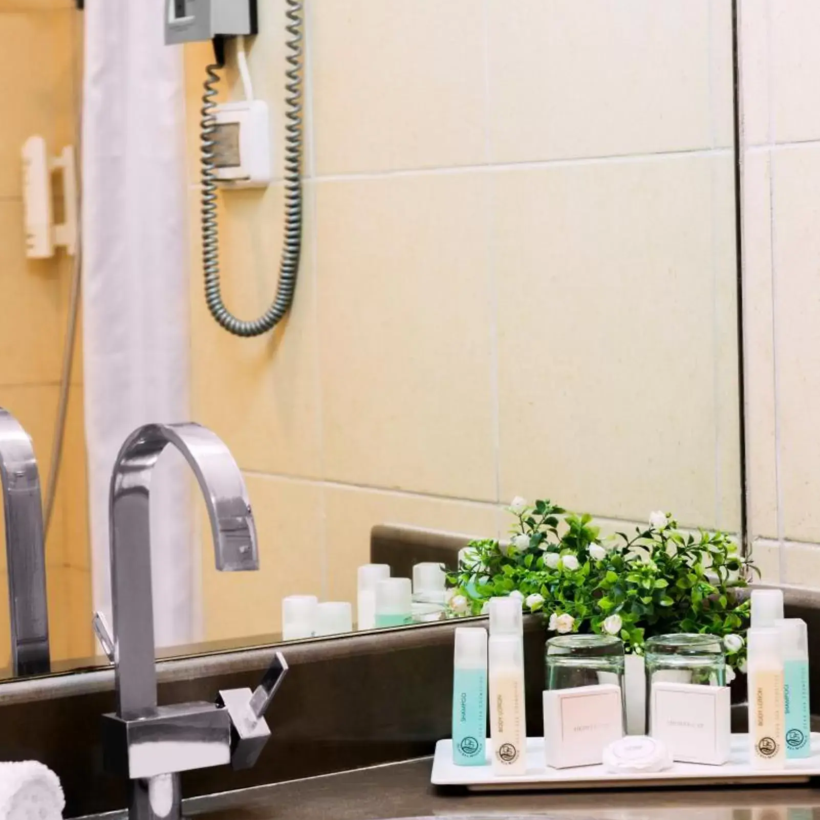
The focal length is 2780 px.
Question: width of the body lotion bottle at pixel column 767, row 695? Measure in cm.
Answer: 2.3cm

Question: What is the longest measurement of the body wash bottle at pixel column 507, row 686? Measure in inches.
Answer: 4.7in

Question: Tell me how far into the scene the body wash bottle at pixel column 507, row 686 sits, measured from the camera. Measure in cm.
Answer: 189.9cm

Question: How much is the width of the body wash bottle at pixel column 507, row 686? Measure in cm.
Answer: 2.3cm

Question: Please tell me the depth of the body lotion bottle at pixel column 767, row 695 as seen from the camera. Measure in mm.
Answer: 1900mm

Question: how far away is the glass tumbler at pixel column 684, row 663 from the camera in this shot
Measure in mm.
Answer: 1947mm

